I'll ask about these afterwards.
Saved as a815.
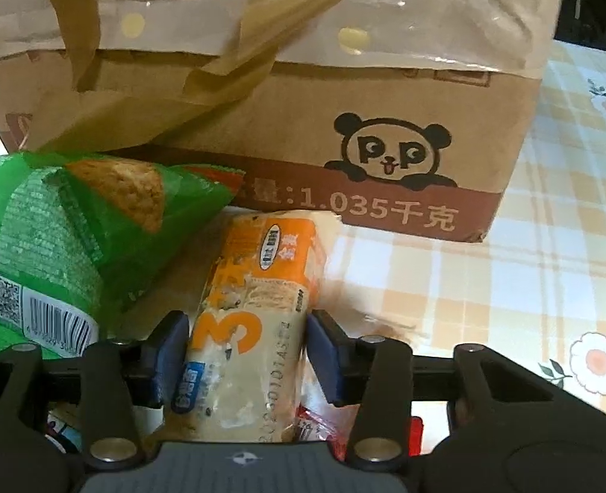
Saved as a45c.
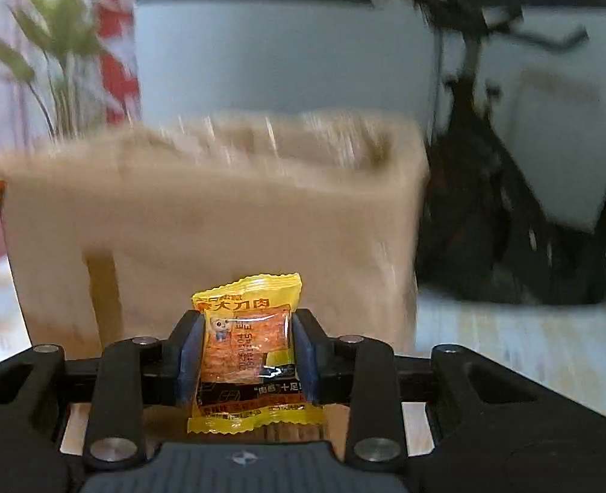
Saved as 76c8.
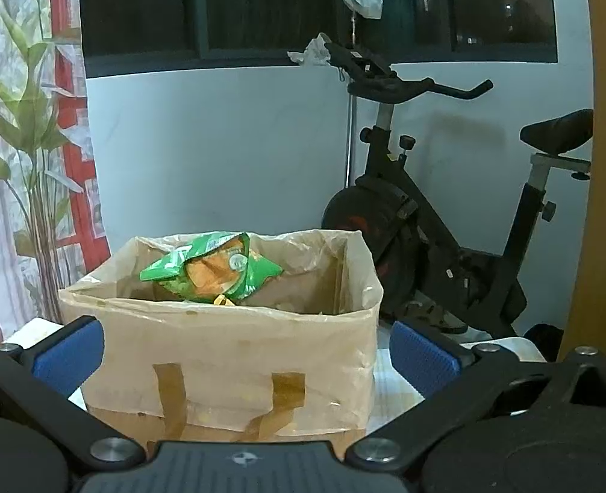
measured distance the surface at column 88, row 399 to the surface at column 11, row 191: 20.6 inches
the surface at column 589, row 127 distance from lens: 35.7 inches
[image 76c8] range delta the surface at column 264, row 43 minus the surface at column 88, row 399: 49.4 inches
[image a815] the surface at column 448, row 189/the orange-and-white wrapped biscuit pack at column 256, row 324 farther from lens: the surface at column 448, row 189
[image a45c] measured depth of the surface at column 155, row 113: 46.4 inches
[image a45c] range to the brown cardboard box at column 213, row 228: 9.0 inches
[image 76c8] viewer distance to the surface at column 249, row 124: 62.0 inches
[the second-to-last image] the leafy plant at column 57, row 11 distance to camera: 25.7 inches
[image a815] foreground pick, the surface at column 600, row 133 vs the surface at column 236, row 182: the surface at column 236, row 182
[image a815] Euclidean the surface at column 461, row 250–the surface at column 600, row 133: 6.6 inches
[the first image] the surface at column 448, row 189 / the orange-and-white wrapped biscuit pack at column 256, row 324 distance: 4.1 inches
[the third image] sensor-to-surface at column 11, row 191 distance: 28.6 inches
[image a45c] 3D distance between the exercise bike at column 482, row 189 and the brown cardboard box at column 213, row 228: 46.2 inches
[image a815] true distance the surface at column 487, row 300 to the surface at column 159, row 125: 6.3 inches
